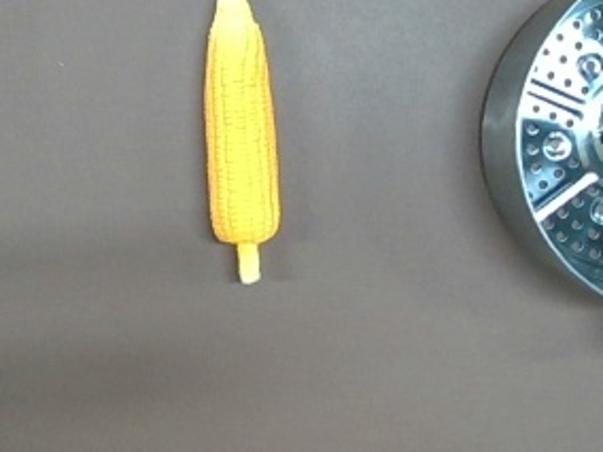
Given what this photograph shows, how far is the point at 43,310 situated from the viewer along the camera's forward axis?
59.9cm

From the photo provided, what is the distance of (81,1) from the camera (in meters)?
0.576

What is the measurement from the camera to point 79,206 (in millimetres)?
592

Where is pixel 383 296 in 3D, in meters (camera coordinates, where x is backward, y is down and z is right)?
(-0.614, 0.052, 0.059)

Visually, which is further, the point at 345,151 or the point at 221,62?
the point at 345,151

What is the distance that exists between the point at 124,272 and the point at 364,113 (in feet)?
0.689

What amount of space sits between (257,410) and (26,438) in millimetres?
178

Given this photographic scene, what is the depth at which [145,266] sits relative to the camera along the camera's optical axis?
60.0 cm

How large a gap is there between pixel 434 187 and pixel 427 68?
0.280ft

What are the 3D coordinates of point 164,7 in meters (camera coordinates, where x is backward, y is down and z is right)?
(-0.580, -0.155, -0.098)

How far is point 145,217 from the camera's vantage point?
59.6 centimetres

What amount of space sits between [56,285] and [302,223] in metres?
0.188

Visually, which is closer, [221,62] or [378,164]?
[221,62]

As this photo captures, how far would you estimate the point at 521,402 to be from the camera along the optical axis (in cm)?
63.1

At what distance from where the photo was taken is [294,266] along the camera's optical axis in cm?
60.7

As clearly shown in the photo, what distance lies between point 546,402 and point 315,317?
0.187 metres

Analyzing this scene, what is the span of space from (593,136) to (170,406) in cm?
36.9

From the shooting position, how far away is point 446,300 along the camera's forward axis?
2.026 ft

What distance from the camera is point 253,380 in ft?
2.020

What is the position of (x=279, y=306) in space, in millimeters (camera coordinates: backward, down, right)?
(-610, 60, -17)
